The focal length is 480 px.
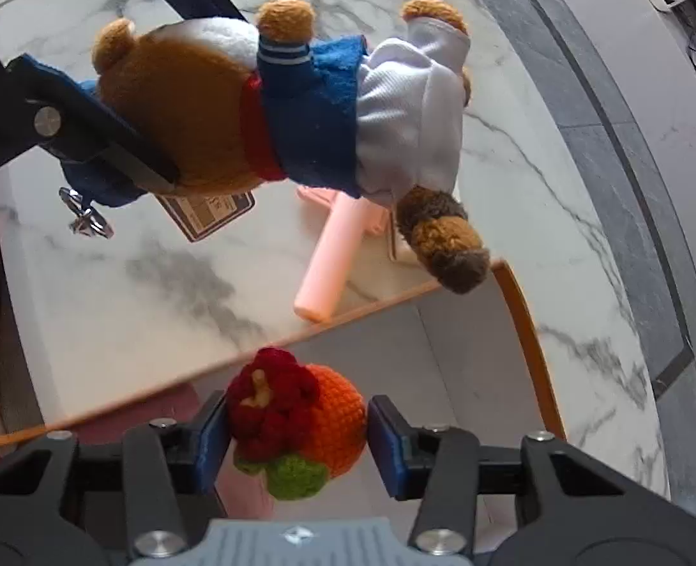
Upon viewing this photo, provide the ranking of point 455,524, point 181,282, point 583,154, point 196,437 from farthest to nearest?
1. point 583,154
2. point 181,282
3. point 196,437
4. point 455,524

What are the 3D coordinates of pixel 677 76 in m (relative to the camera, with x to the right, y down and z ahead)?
(1.087, -0.665, 1.178)

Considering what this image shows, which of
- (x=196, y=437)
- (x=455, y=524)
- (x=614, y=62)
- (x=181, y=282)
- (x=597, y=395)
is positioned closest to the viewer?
(x=455, y=524)

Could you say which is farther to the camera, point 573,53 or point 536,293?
point 573,53

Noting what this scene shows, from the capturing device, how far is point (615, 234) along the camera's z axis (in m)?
1.088

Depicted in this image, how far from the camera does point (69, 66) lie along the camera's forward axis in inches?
13.45

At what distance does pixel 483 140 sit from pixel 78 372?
1.368 feet

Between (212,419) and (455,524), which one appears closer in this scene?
(455,524)

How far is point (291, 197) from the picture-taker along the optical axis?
1.217ft

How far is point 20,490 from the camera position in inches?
2.49

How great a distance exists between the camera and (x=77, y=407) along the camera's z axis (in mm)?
279

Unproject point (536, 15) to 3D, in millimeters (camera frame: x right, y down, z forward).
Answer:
(615, -839, 1262)

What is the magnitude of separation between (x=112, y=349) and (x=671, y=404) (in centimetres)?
127.9

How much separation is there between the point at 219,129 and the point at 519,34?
4.523ft

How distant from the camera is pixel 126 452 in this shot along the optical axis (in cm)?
8.1

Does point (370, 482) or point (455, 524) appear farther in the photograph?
point (370, 482)

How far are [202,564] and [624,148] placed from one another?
1495mm

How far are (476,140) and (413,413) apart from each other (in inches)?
10.67

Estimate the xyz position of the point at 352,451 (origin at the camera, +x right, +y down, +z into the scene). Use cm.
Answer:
(0.2, 4.6, 12.5)

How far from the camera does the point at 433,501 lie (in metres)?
0.070

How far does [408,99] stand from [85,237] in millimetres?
288

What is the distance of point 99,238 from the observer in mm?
314

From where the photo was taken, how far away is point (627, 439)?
427mm
